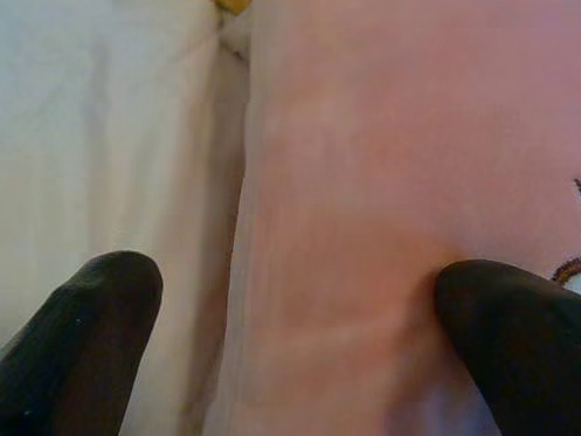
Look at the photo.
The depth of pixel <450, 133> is 5 in.
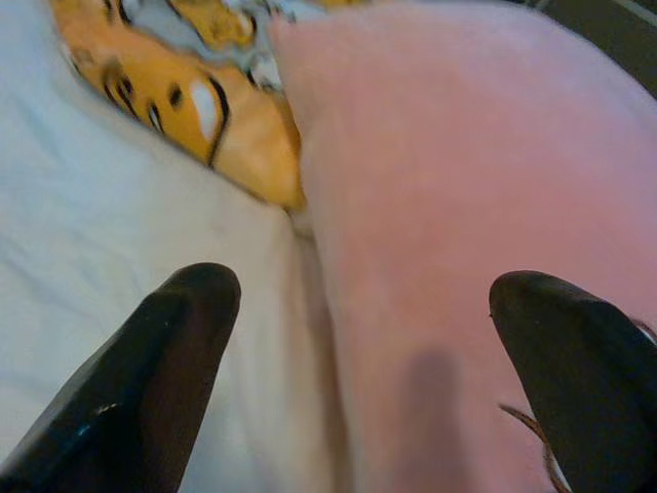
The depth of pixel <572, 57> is 11 in.
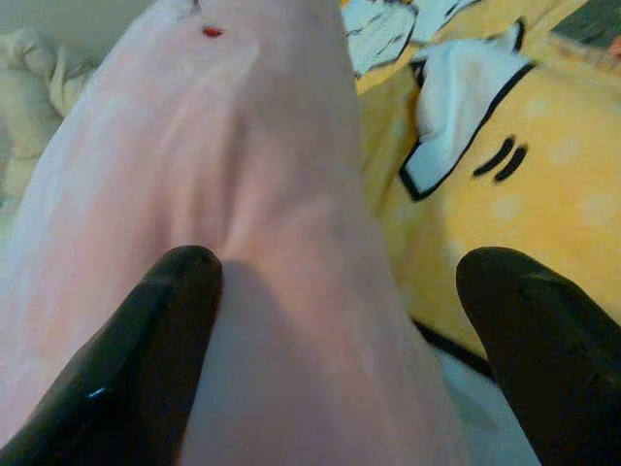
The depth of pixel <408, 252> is 8 in.
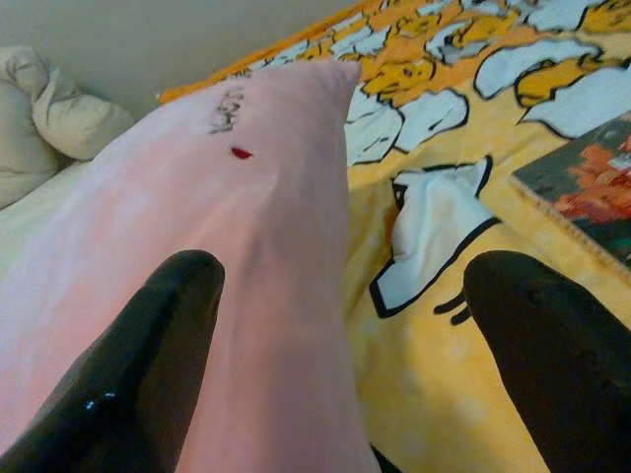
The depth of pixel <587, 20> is 19 in.
